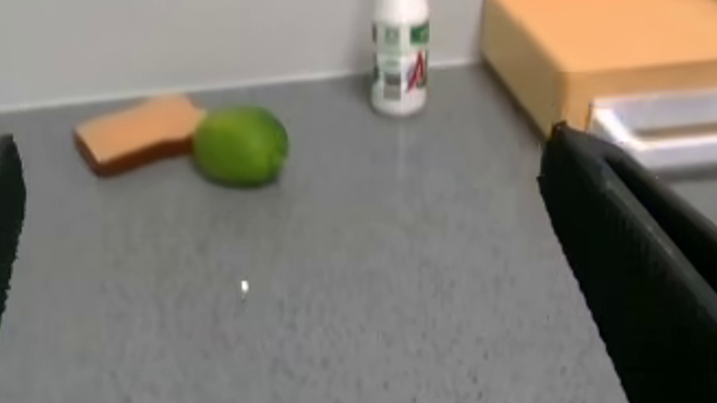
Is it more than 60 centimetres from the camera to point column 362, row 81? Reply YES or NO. YES
